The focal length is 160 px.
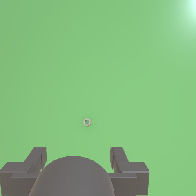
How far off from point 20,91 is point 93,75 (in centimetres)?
11.9

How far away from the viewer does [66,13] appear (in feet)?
0.945

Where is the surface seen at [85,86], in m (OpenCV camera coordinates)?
(-0.019, -0.017, 0.244)

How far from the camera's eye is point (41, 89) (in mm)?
253

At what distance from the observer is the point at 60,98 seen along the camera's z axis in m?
0.244

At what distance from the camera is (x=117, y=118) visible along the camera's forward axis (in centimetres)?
22.5

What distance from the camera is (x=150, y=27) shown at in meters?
0.256

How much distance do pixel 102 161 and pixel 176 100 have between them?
0.409 feet

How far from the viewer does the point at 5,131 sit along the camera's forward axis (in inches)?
9.54

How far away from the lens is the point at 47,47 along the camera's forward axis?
0.274 metres

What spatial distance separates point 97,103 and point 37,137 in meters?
0.100

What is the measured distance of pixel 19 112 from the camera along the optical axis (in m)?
0.248

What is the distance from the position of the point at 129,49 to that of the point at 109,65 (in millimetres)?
39

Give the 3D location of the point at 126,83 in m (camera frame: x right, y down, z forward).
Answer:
(0.040, -0.021, 0.237)

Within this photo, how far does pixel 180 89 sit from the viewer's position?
224 mm

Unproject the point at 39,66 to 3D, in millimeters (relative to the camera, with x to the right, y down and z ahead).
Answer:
(-95, -52, 266)
